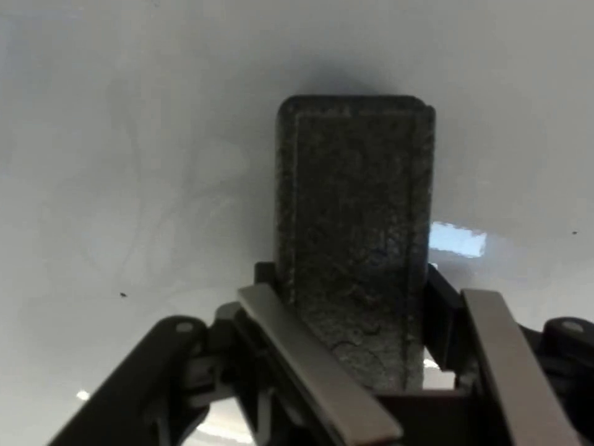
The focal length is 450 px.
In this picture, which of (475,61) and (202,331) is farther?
(475,61)

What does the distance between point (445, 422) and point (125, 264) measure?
13.9cm

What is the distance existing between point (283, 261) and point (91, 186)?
9.0 cm

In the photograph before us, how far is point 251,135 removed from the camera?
6.92 inches

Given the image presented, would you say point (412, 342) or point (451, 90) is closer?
point (412, 342)

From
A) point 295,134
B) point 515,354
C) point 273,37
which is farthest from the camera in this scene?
point 273,37

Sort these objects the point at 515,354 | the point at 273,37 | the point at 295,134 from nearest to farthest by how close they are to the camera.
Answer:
the point at 515,354, the point at 295,134, the point at 273,37

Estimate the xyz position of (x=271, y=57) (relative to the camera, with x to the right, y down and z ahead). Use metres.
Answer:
(-0.010, -0.062, 0.171)

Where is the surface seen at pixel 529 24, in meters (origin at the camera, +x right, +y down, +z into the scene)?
(0.084, -0.072, 0.172)

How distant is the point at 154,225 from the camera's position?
181 millimetres

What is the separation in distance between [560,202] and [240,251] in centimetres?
12.6

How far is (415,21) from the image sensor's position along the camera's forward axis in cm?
17.3

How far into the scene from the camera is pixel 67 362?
18.8 centimetres

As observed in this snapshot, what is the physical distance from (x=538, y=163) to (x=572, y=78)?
0.106ft

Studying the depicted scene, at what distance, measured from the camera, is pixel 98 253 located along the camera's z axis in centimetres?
18.2

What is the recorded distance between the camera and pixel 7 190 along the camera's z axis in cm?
17.5

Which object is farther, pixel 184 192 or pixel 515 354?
pixel 184 192

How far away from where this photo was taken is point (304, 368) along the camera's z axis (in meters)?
0.092

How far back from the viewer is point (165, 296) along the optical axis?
7.35 inches

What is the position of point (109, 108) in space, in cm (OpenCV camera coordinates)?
(-7.3, -4.5, 17.2)

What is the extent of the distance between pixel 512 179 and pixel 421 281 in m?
0.067

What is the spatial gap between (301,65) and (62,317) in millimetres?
142

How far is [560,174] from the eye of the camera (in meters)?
0.183
